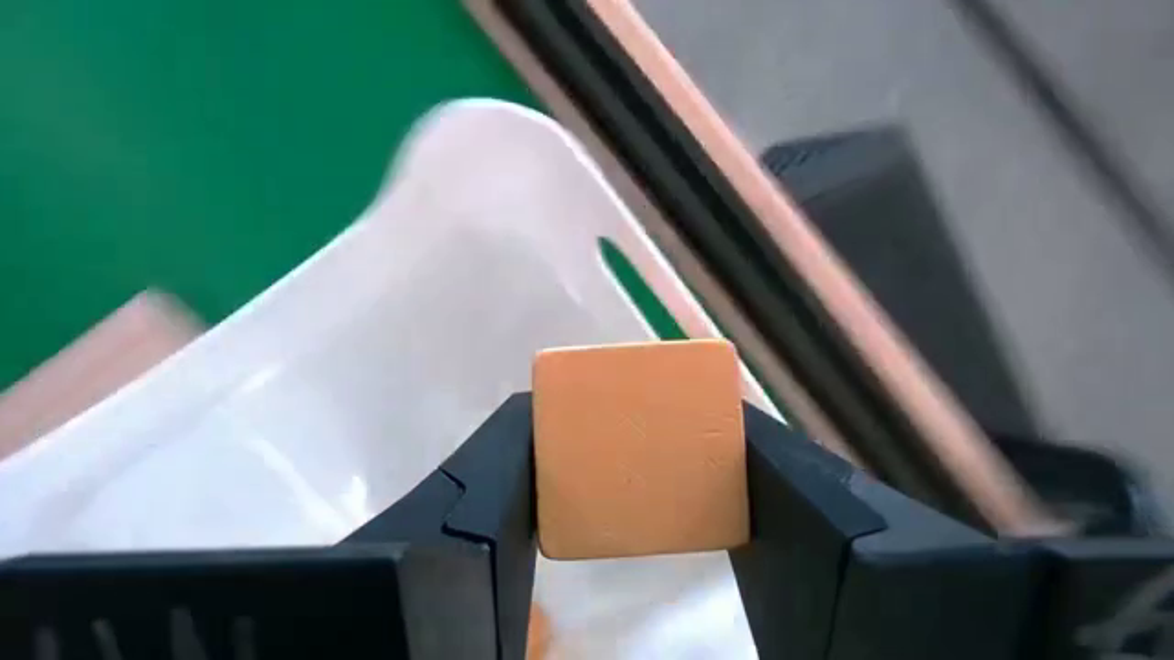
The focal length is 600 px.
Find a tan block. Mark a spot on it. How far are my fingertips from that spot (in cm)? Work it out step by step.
Where the fingertips would meet: pixel (642, 429), depth ≈ 10.9 cm
Tan block: pixel (637, 402), depth ≈ 8.8 cm
Forward = object depth - fingertip depth = 8.8 - 10.9 = -2.1 cm
Right of the fingertips ≈ -0.3 cm
Down from the fingertips ≈ -0.8 cm
Straight-line distance = √(forward² + right² + down²) = √((-2.1)² + (-0.3)² + (-0.8)²) = 2.3 cm
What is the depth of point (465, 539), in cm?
6.1
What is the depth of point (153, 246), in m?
0.196
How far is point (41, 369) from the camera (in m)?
0.185
